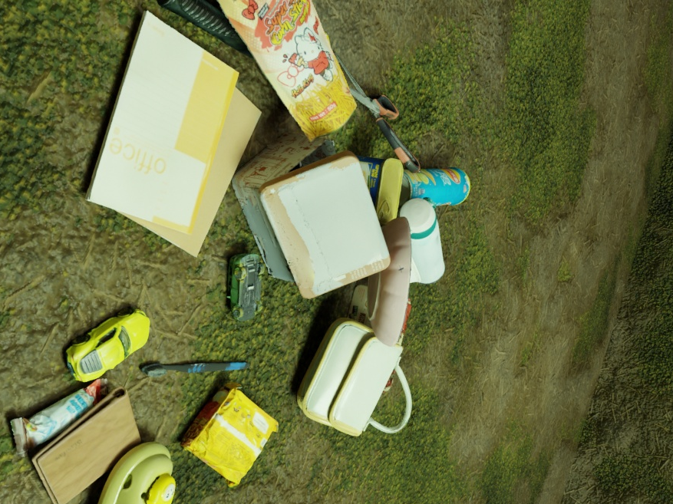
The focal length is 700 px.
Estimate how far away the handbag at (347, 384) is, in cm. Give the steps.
Edge pixels: (310, 363), (411, 413)
Physical size across the line of sight ≈ 17.5 cm
Size in pixels = √((411 − 310)² + (413 − 363)²) = 113 px
Distance from the camera = focal length × physical size ÷ size in pixels = 700 × 17.5 ÷ 113 = 108.4 cm
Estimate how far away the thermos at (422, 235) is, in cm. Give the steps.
Edge pixels: (415, 198), (429, 283)
Physical size across the line of sight ≈ 14.9 cm
Size in pixels = √((429 − 415)² + (283 − 198)²) = 86 px
Distance from the camera = focal length × physical size ÷ size in pixels = 700 × 14.9 ÷ 86 = 121.3 cm
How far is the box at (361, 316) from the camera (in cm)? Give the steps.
Edge pixels: (407, 302), (384, 393)
Physical size across the line of sight ≈ 15.7 cm
Size in pixels = √((407 − 384)² + (393 − 302)²) = 94 px
Distance from the camera = focal length × physical size ÷ size in pixels = 700 × 15.7 ÷ 94 = 116.9 cm
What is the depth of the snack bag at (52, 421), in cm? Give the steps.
Edge pixels: (12, 436), (106, 391)
Physical size across the line of sight ≈ 10.9 cm
Size in pixels = √((106 − 12)² + (436 − 391)²) = 104 px
Distance from the camera = focal length × physical size ÷ size in pixels = 700 × 10.9 ÷ 104 = 73.4 cm
